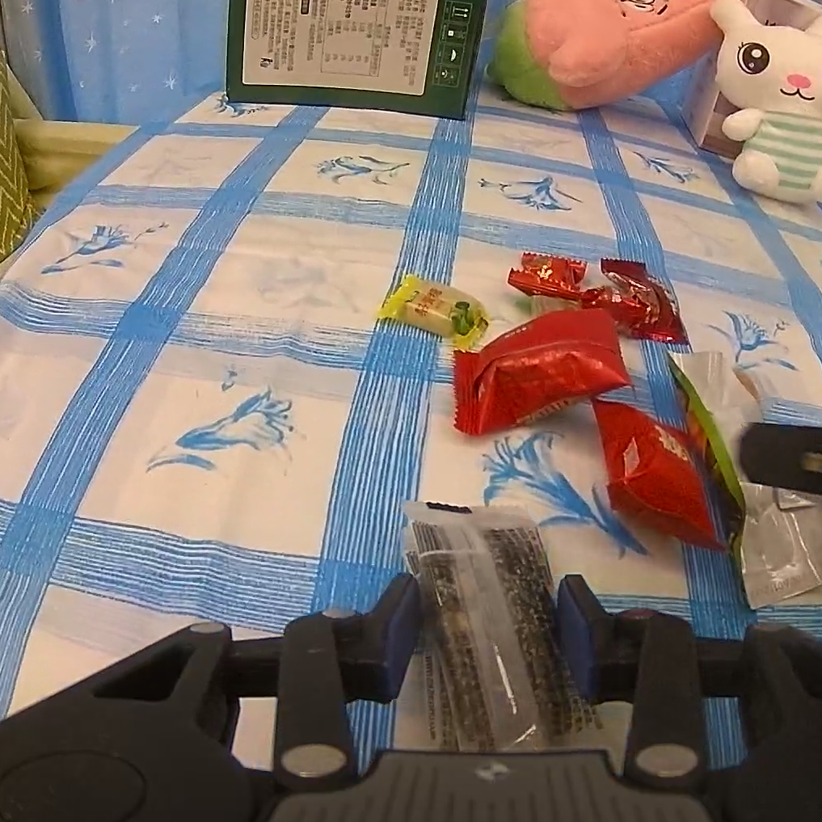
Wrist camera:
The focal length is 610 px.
(1) If an editor dragged the two together until they overlapped, respecting occlusion by depth, which of the yellow-green candy @ (435, 309) or the white bunny plush @ (790, 101) would stay fully visible?
[1] the white bunny plush
[2] the yellow-green candy
Solution: [2] the yellow-green candy
(2) Suppose you set the green box @ (354, 36) and the yellow-green candy @ (435, 309) one over the other. Which one could fully conceal the other beneath it, the green box @ (354, 36) or the yellow-green candy @ (435, 309)?
[1] the green box
[2] the yellow-green candy
Solution: [1] the green box
(3) Trading the positions of the white bunny plush @ (790, 101) and the pink plush @ (604, 40), which of them, the white bunny plush @ (790, 101) or the pink plush @ (604, 40), moves to the left?
[1] the pink plush
[2] the white bunny plush
Solution: [2] the white bunny plush
(4) Making a collage where they overlap and the real depth order is kept, which of the silver pouch or the white bunny plush @ (790, 101) goes behind?
[1] the silver pouch
[2] the white bunny plush
Solution: [2] the white bunny plush
(5) If the image were rotated a full 360 degrees, which side would the pink plush @ (604, 40) be on, right or left?
[1] right
[2] left
Solution: [1] right
(6) If a push sent the yellow-green candy @ (435, 309) sliding away from the white bunny plush @ (790, 101), which direction would it head from the camera's viewpoint, right or left?
[1] left
[2] right
Solution: [1] left
